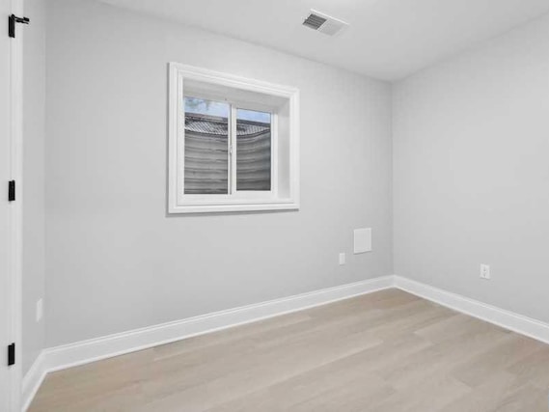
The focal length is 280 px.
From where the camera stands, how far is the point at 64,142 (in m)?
1.92

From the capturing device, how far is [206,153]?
8.61ft

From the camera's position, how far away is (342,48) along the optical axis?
2.63 metres

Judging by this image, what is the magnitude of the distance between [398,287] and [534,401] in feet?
6.20

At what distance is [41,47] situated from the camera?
1812 mm

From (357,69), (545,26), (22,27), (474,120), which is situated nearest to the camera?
(22,27)

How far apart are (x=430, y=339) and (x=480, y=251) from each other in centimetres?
100

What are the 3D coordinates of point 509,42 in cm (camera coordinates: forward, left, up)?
(228, -199, 137)

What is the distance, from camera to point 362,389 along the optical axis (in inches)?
63.5

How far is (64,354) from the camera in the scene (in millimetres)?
1908

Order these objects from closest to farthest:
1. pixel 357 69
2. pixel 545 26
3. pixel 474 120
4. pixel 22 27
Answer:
pixel 22 27, pixel 545 26, pixel 474 120, pixel 357 69

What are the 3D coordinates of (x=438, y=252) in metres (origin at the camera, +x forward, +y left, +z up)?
(2.90, -1.74, -0.49)

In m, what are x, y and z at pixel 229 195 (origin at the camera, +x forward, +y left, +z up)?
(2.70, 0.43, 0.10)

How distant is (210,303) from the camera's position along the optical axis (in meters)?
2.39

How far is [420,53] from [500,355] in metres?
2.67

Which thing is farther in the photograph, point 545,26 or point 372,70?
point 372,70

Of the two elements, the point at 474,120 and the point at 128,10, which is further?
the point at 474,120

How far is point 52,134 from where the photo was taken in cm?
189

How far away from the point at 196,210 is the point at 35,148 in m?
1.05

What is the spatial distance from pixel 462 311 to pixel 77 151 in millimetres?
3505

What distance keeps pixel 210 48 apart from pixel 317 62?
1.12 m

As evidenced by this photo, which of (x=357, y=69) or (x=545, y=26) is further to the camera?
(x=357, y=69)

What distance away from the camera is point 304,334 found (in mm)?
2294
